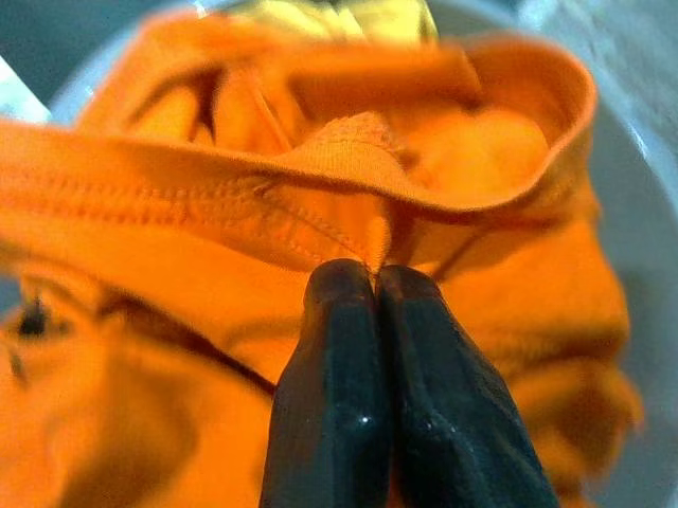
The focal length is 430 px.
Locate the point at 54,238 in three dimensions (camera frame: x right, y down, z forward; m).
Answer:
(-0.064, -0.004, 0.093)

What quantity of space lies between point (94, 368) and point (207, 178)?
45 millimetres

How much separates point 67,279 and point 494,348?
0.097m

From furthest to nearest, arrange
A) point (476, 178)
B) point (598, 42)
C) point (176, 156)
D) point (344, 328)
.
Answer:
point (598, 42) → point (476, 178) → point (176, 156) → point (344, 328)

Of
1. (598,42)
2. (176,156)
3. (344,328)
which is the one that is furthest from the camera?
(598,42)

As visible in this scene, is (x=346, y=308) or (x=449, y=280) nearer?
(x=346, y=308)

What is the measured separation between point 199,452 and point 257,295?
3.3cm

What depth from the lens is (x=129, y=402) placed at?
0.082 m

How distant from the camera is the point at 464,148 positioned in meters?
0.120

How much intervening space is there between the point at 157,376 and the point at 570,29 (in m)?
1.258

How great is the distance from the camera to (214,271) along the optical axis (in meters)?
0.094

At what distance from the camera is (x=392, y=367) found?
0.066m

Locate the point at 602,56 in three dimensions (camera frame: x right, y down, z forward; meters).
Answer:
(0.632, -0.488, 1.032)

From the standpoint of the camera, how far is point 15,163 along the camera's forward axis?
0.091 metres

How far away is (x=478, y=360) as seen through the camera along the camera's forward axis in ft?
0.216

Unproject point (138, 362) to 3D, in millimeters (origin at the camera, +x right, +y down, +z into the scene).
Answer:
(-43, 22, 88)

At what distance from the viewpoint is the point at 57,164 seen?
0.089m

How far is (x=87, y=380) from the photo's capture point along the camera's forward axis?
0.268 ft

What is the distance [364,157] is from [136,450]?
3.14 inches

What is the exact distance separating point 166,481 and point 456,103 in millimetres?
124

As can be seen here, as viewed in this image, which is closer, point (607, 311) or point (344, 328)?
point (344, 328)

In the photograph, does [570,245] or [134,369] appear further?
[570,245]

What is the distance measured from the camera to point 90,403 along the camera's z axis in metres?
0.078
